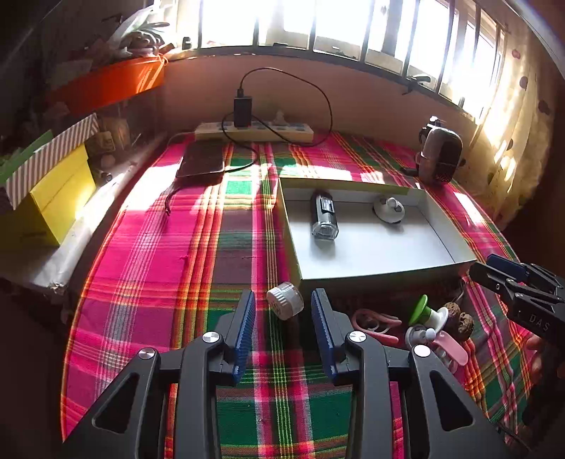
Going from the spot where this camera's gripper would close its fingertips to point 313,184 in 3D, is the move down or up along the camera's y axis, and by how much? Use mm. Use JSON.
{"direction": "up", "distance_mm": 105}

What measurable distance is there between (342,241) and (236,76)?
474 millimetres

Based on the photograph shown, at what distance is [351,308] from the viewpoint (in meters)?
0.183

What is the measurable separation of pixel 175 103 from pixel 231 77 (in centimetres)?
15.9

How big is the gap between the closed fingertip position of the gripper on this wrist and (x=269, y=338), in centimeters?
5.4

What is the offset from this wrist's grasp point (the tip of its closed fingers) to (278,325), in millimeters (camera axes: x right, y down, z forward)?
(-3, 35, 39)

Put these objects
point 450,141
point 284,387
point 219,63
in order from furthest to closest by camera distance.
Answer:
point 219,63 > point 450,141 > point 284,387

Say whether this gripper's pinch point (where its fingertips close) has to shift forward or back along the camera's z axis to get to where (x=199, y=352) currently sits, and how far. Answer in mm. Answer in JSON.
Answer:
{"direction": "back", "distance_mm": 63}

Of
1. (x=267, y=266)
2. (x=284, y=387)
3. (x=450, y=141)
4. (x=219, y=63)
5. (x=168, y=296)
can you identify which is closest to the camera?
(x=284, y=387)

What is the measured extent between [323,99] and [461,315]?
1.820ft

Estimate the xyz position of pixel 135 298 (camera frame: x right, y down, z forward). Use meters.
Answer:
(-0.138, 0.055, 0.166)

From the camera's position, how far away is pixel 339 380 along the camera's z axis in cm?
6.5

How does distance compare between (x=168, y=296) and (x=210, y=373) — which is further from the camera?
(x=168, y=296)

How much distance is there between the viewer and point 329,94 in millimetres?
467

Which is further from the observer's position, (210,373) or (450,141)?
(450,141)

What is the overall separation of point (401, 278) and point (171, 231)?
9.82 inches

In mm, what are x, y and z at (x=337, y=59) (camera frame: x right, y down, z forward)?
(138, -456, 395)

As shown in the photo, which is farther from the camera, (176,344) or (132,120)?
(132,120)

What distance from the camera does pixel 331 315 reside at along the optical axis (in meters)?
0.093

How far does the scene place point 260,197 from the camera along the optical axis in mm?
283

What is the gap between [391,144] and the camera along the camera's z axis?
21.72 inches

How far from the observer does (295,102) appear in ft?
1.576

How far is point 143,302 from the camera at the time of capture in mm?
165

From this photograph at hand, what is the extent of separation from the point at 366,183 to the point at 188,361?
0.286 m

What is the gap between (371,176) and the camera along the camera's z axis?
1.206 feet

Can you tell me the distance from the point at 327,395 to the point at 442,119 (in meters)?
0.806

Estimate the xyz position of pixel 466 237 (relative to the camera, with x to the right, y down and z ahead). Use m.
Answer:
(0.325, -0.005, 0.283)
